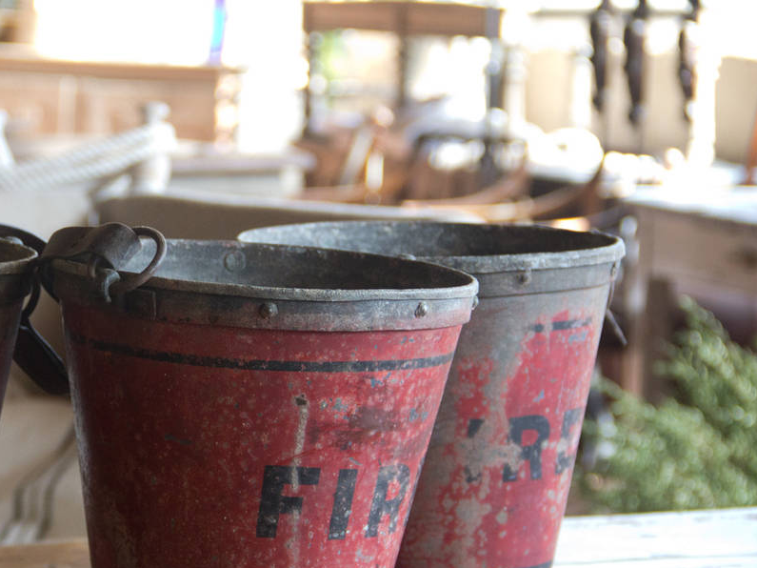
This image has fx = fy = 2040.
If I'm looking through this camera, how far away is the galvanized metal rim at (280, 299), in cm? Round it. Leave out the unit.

126

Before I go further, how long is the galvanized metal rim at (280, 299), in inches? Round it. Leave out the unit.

10

